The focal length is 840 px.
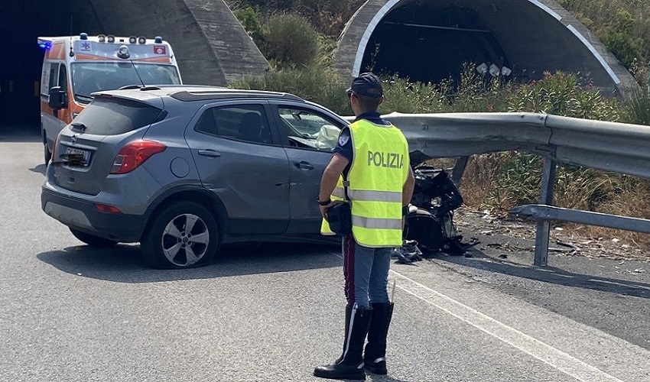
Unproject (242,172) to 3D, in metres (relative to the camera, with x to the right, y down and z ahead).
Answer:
(-0.84, -0.19, 8.58)

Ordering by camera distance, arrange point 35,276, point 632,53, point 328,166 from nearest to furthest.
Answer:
point 328,166
point 35,276
point 632,53

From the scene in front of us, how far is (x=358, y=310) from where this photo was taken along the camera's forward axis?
533 centimetres

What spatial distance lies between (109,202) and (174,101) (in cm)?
125

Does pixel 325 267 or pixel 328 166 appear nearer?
pixel 328 166

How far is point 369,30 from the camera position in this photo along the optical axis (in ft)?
96.7

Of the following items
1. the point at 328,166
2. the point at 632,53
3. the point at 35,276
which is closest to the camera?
the point at 328,166

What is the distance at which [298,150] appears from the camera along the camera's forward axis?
29.6 feet

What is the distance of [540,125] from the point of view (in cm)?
899

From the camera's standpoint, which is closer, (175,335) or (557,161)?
(175,335)

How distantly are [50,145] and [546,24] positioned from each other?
22.8m

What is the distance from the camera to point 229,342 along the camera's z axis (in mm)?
6055

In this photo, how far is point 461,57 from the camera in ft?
126

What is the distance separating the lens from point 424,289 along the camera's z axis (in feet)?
25.8

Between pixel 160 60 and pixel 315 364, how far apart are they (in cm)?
1127

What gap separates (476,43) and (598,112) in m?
26.6

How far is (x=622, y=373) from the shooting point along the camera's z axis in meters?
5.72

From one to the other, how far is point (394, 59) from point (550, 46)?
7894mm

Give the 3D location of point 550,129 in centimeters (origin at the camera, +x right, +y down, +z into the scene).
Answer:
(240, -66, 898)

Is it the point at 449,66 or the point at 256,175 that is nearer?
the point at 256,175

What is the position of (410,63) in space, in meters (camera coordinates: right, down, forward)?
(4.01, -5.99, 39.66)

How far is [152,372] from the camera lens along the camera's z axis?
5379 millimetres

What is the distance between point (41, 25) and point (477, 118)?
32.3 meters
